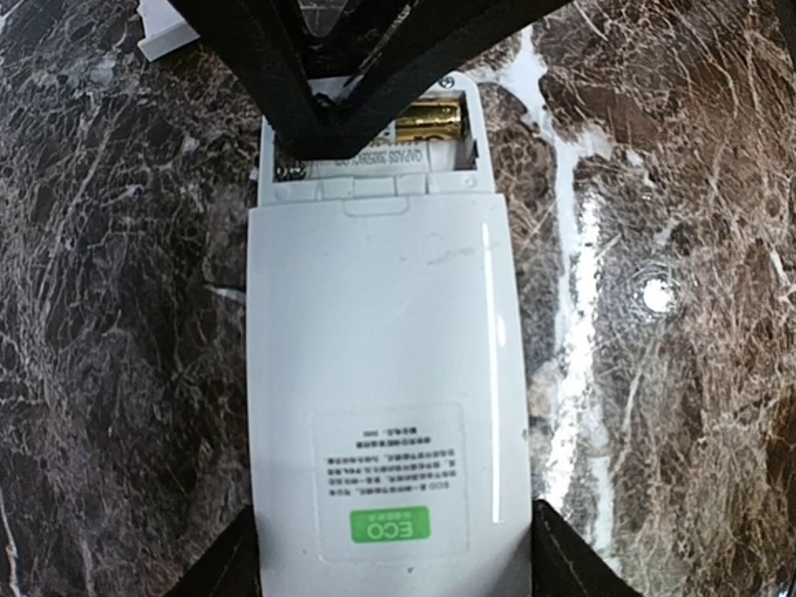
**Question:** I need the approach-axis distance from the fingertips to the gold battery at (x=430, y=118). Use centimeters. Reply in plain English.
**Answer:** Counting only the direction the gripper points, the gold battery at (x=430, y=118) is ahead of the jaw tips by 4.6 cm.

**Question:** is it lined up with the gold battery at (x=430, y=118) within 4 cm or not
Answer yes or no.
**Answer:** no

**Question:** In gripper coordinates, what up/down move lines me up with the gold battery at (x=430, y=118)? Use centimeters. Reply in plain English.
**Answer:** The TCP, moving up or down in the gripper's frame to center on the gold battery at (x=430, y=118), needs to go 7.8 cm up.

